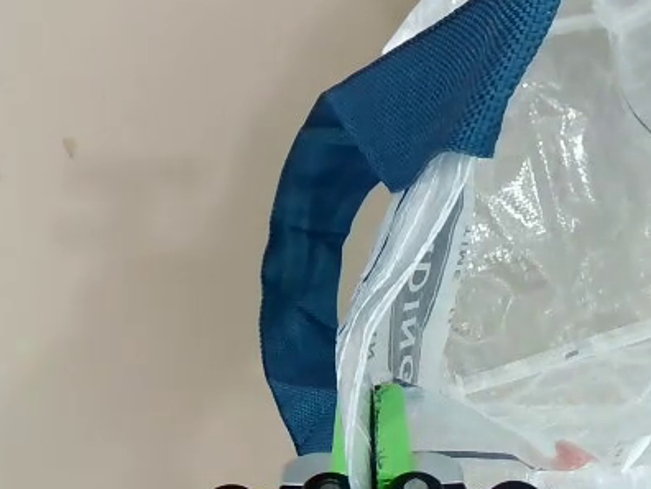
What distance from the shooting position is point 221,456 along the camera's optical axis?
14.75 inches

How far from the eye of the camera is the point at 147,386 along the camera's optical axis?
0.37 m

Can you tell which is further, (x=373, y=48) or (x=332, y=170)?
(x=373, y=48)

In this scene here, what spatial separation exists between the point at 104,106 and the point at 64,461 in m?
0.23

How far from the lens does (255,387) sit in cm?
37.5

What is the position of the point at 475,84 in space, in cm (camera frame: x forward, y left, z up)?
(10.1, -2.6, 2.9)

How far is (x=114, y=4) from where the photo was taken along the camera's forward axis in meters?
0.35

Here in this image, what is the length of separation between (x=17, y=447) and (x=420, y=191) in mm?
363

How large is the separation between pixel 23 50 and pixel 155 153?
117 mm

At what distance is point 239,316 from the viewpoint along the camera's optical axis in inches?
14.63

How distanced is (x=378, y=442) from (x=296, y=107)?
28.3cm

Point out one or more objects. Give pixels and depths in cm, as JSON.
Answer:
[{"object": "navy handle", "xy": [337, 216], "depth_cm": 14.5}]

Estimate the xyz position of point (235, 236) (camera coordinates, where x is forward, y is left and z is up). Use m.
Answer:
(0.368, 0.056, 0.005)

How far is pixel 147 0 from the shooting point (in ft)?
1.15

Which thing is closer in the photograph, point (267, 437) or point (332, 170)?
point (332, 170)

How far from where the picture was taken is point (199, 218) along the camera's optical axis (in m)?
0.36

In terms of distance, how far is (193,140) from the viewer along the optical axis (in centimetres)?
36.0
